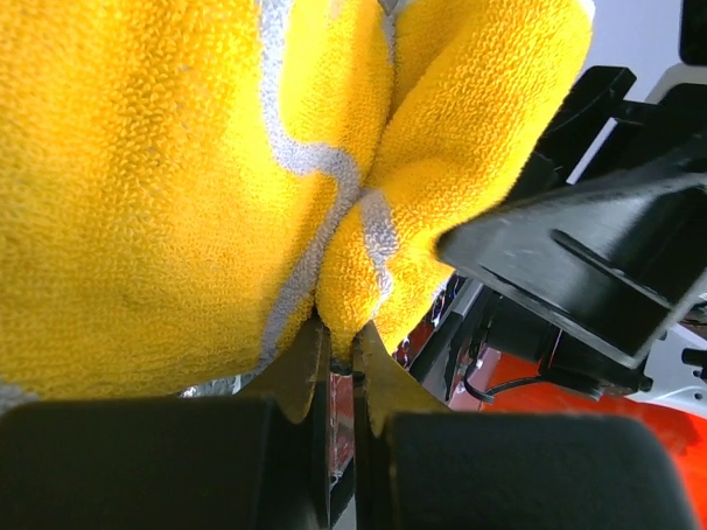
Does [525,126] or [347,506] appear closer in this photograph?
[525,126]

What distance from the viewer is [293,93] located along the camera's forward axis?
105 millimetres

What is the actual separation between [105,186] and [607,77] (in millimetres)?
209

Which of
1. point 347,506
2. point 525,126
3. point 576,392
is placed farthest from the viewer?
point 576,392

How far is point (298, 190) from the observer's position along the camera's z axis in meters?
0.117

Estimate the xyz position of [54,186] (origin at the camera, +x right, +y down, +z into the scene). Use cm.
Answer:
(-4.2, -1.1, 6.3)

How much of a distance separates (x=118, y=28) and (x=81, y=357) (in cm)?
5.3

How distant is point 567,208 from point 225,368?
10.9cm

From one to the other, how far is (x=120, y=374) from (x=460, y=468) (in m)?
0.069

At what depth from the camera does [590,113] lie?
197mm

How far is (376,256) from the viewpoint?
132 mm

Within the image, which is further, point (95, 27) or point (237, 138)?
point (237, 138)

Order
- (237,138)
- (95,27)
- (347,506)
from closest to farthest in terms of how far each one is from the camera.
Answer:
(95,27) → (237,138) → (347,506)

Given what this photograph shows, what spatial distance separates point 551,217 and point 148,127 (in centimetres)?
11.4

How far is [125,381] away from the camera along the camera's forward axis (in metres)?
0.086

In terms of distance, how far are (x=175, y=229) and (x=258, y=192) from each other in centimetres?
2.5

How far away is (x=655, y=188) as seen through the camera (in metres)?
0.139

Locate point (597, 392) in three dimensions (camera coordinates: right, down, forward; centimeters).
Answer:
(21.7, 11.4, 40.3)

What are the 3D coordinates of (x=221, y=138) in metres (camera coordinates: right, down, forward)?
(-0.025, -0.024, 0.086)

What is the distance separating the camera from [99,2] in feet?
0.203

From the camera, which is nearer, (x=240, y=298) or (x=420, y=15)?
(x=240, y=298)

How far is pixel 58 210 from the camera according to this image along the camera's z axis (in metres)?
0.065

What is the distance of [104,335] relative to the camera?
0.262 feet
